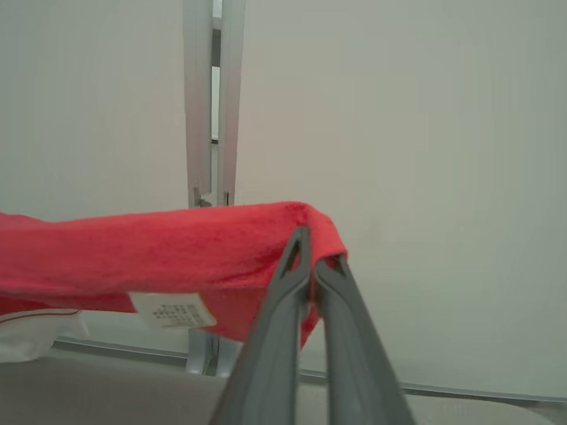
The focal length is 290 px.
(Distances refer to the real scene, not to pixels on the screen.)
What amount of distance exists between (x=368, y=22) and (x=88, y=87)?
0.433m

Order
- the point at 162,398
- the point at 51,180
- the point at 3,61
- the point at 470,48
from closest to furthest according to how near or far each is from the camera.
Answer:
1. the point at 162,398
2. the point at 470,48
3. the point at 3,61
4. the point at 51,180

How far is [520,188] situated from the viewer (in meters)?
0.472

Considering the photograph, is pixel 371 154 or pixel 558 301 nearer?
pixel 371 154

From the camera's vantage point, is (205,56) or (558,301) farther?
(558,301)

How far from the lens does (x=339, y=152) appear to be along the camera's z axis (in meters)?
0.472

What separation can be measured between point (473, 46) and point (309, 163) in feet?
0.961

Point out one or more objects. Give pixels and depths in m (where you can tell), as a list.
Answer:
- small white label (172, 310)
- garment (130, 254)
- metal post (199, 119): 0.472 m

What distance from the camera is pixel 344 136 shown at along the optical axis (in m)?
0.462

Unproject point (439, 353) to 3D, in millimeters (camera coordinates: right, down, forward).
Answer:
(355, 322, 638)

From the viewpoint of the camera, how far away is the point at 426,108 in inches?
17.10

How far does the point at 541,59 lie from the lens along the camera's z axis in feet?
1.283

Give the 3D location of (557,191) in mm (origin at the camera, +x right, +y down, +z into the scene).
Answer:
(479, -37, 468)

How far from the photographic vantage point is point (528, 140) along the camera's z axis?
1.441 ft

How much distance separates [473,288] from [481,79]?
15.45 inches

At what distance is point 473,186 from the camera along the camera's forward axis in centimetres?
47.7

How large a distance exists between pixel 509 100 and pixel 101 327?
88.5 cm

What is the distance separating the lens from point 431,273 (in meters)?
0.553
